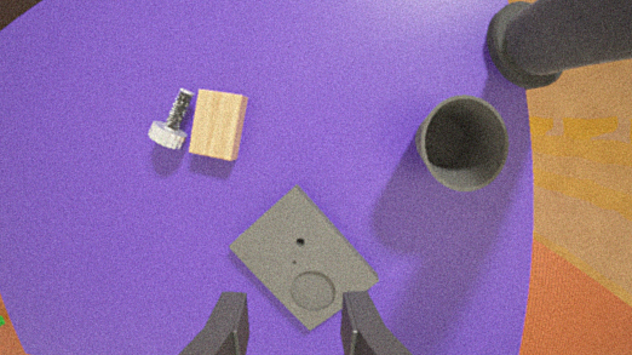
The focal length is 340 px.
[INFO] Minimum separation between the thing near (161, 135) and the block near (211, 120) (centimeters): 0.6
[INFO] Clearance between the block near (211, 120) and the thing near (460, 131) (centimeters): 16.1
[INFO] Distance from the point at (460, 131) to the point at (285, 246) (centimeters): 20.4
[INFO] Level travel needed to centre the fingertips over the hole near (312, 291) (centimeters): 7.8
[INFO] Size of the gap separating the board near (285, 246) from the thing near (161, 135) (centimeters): 10.5
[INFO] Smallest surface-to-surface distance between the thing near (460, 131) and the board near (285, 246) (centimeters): 10.5
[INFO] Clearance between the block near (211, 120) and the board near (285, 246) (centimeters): 5.9
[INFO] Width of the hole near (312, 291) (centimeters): 4.6
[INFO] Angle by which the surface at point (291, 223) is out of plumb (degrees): 90
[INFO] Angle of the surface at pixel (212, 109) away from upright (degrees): 90
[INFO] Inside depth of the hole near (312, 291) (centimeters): 0.6
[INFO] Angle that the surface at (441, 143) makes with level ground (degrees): 0
